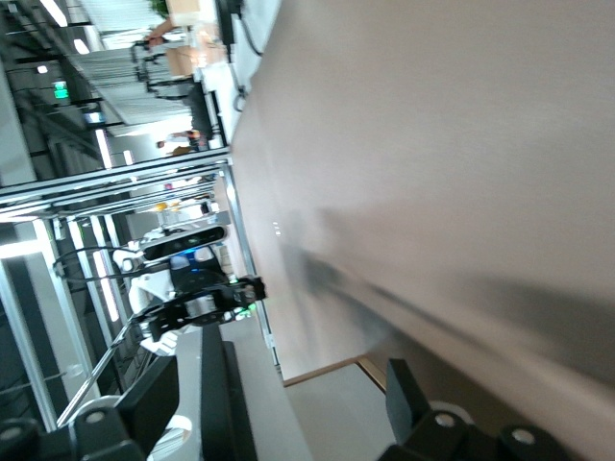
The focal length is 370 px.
* **distance from the spot at pixel [401, 291] to the handle at [212, 400]:** 16 cm
* **3D dist the spot at pixel [457, 36] to the spot at pixel [245, 152]:** 84 cm
* **est. distance the spot at pixel [515, 355] to the spot at pixel [420, 334]:** 10 cm
